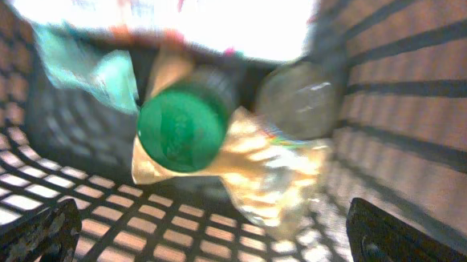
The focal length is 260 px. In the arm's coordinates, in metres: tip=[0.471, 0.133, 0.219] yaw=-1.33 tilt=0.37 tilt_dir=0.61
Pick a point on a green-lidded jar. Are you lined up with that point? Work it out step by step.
Green-lidded jar: pixel (184, 116)
Spot straight below the gripper: (240, 135)
Error right in the image ~ -0.036 m
Error up in the image ~ 0.027 m
Image right, in the arm's axes = (cos(yaw), sin(yaw)) = (cos(-1.33), sin(-1.33)) = (0.238, -0.971)
Image up, in the arm's axes = (-sin(yaw), cos(yaw)) = (0.971, 0.238)
Move = error right * image right + error up * image up = -0.036 * (0.238, -0.971) + 0.027 * (0.971, 0.238) = (0.018, 0.041) m
Goal = tip + move = (0.471, 0.133) + (0.018, 0.041) = (0.489, 0.174) m
Length of the move = sqrt(0.018**2 + 0.041**2) = 0.045 m
Lined up (within 0.02 m)? 0.045 >= 0.02, so no
